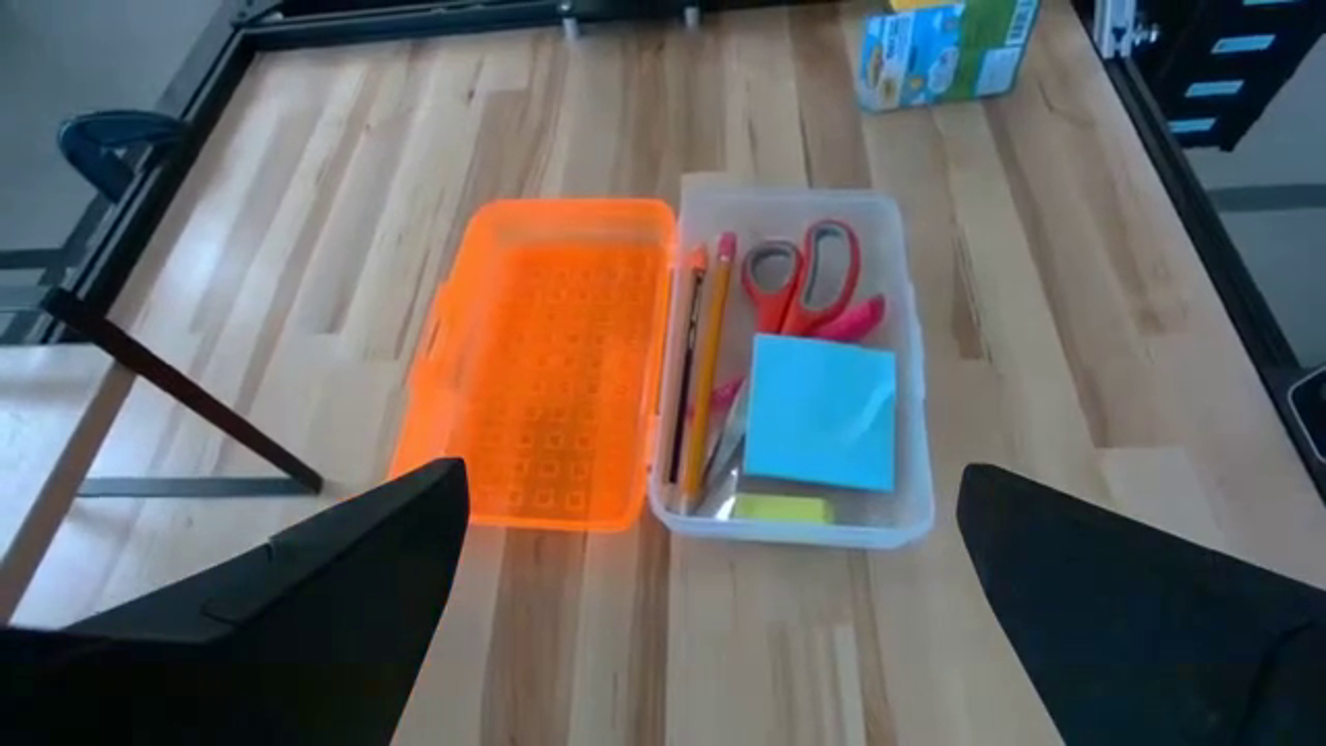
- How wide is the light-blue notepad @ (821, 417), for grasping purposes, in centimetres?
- 8 centimetres
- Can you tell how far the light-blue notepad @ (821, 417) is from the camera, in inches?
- 14 inches
